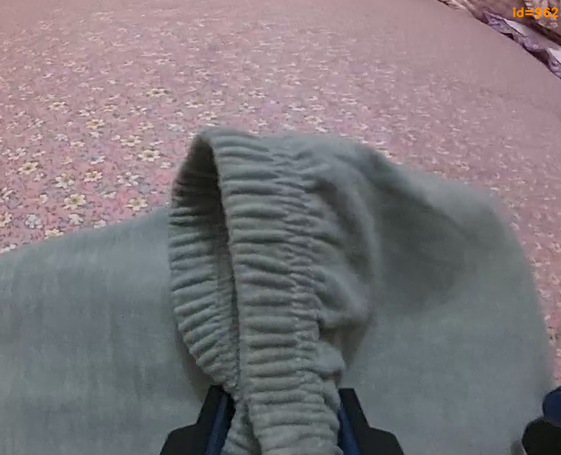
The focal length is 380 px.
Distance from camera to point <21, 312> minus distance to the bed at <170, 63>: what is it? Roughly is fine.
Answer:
Looks like -169 mm.
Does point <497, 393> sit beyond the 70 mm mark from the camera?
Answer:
Yes
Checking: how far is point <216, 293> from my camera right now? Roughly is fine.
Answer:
Estimated at 113 mm.
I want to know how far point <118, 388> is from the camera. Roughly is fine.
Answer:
Maybe 108 mm.
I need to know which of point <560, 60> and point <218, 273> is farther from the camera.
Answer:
I'd go with point <560, 60>.
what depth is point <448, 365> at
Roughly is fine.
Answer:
It's roughly 127 mm from the lens.
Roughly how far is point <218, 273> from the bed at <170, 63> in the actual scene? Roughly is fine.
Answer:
~239 mm
